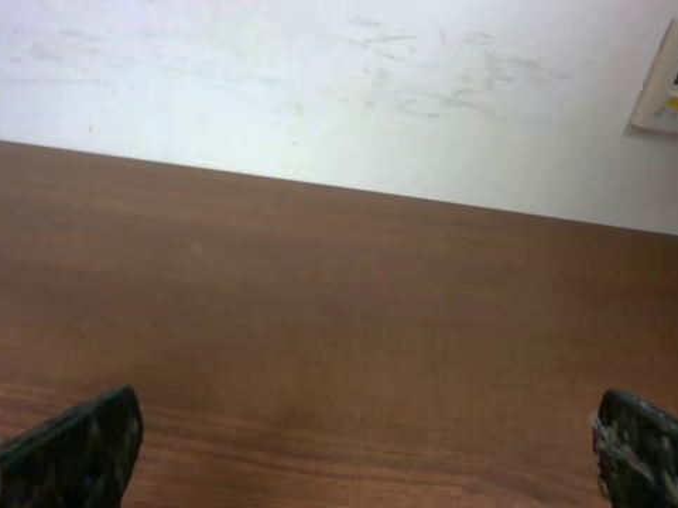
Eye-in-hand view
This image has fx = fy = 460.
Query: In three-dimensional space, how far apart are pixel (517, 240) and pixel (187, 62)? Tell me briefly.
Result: roughly 45.5 cm
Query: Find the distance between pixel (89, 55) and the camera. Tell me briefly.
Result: Approximately 56.5 cm.
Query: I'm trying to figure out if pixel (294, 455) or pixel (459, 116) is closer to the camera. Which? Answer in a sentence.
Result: That would be pixel (294, 455).
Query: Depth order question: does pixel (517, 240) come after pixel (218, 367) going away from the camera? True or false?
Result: true
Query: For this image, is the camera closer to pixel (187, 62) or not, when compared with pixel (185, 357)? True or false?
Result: false
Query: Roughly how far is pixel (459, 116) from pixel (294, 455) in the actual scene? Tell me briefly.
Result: Just about 45.0 cm.
